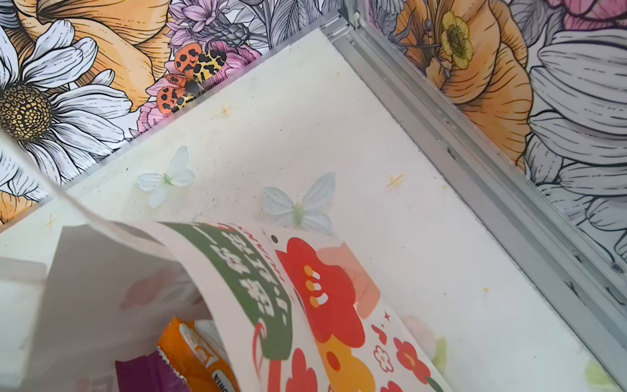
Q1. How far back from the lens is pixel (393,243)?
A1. 39.2 centimeters

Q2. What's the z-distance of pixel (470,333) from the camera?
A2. 33.1 centimeters

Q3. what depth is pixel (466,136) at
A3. 46.9 centimeters

